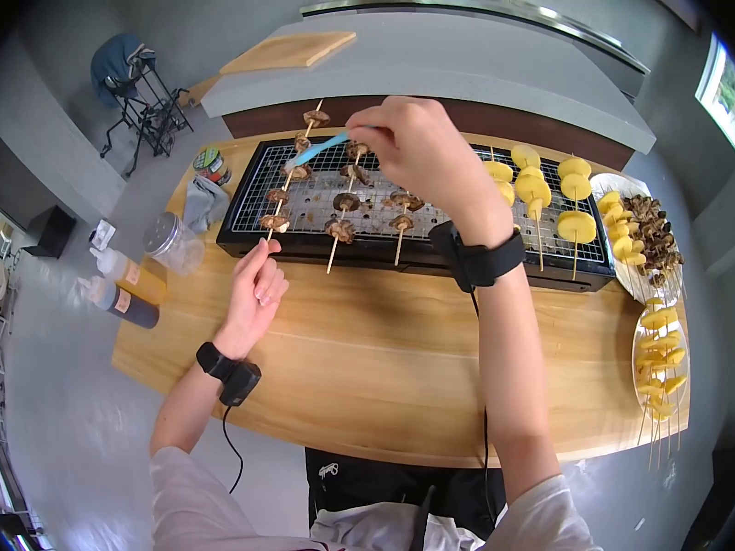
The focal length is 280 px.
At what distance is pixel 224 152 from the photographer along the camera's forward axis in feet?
1.88

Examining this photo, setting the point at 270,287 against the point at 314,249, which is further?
the point at 314,249

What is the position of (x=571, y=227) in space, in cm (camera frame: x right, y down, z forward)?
(27.7, -6.8, 30.6)

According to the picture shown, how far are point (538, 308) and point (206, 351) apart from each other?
46.9 cm

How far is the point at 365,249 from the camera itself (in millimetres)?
358

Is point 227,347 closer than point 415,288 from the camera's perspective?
Yes

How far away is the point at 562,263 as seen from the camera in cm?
30.8

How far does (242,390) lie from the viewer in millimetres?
323

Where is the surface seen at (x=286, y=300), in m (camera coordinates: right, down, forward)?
(-0.121, 0.036, 0.411)

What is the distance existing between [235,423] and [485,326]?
0.36 meters

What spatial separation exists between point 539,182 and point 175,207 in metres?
0.68

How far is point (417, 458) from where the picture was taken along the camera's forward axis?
0.966 ft

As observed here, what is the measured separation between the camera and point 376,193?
451mm

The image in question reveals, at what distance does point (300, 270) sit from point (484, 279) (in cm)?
29.2

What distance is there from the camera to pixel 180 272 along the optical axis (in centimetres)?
44.9

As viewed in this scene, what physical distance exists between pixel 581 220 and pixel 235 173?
2.169 feet

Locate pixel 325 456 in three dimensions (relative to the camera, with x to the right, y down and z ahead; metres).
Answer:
(-0.083, 0.359, 0.475)

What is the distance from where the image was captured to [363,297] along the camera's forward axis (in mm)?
393

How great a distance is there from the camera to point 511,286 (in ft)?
0.69

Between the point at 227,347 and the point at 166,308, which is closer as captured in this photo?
the point at 227,347

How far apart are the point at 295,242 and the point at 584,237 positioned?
407mm
